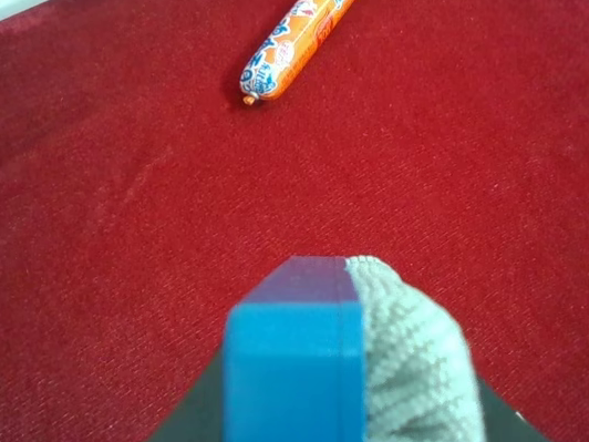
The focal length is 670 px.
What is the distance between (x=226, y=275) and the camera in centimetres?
38.3

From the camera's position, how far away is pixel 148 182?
1.282 ft

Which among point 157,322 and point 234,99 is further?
point 234,99

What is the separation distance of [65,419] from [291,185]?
178mm

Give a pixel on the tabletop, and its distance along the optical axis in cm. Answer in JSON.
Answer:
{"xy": [529, 171], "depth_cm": 46.0}

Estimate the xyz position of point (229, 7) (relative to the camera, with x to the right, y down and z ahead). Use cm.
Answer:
(-4.2, -14.0, 44.6)

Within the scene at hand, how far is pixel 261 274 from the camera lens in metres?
0.388

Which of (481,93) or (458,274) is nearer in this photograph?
(458,274)

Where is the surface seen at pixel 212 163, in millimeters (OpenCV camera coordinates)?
(-49, -34, 404)

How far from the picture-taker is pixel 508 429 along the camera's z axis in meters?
0.082

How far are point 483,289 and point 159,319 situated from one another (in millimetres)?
198

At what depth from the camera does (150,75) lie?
414mm

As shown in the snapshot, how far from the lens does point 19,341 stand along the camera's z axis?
345 millimetres

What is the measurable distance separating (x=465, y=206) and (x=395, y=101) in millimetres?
85

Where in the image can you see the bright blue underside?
(341, 381)

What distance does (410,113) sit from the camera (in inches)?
17.80

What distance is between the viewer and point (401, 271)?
41.0 centimetres

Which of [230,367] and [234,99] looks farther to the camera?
[234,99]

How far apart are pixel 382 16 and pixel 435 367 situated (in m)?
0.425
